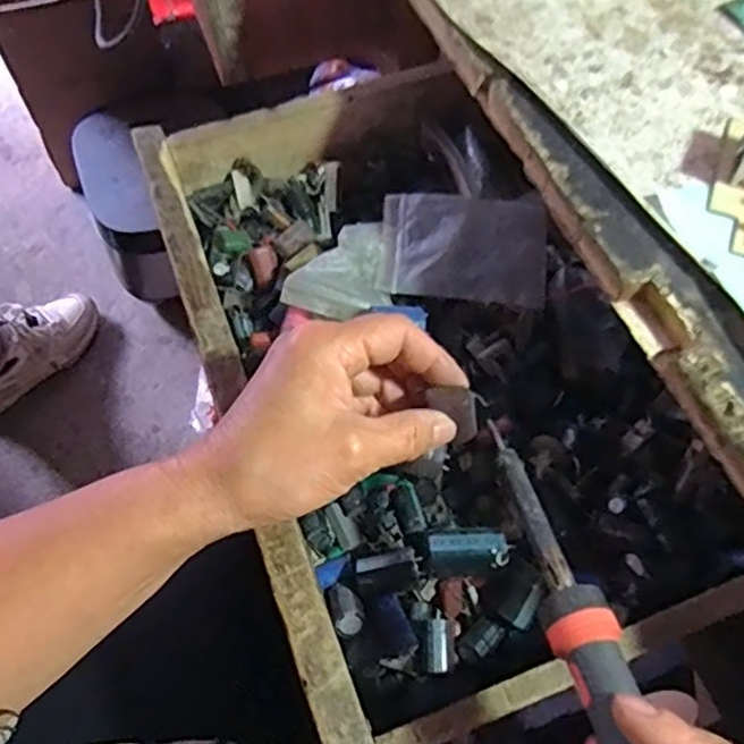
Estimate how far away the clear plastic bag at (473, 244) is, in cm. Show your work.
Endpoints: (382, 243), (547, 255)
True size ≈ 10.2 cm
Apparent size = sqrt((547 - 382)^2 + (255 - 243)^2) = 165 px
Focal length ≈ 690 px
Distance from the camera = focal length * true size / apparent size = 690 * 10.2 / 165 = 42.7 cm
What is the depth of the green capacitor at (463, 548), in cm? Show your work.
Endpoints: (428, 553), (509, 548)
True size ≈ 4.2 cm
Apparent size = sqrt((509 - 428)^2 + (553 - 548)^2) = 81 px
Distance from the camera = focal length * true size / apparent size = 690 * 4.2 / 81 = 35.8 cm
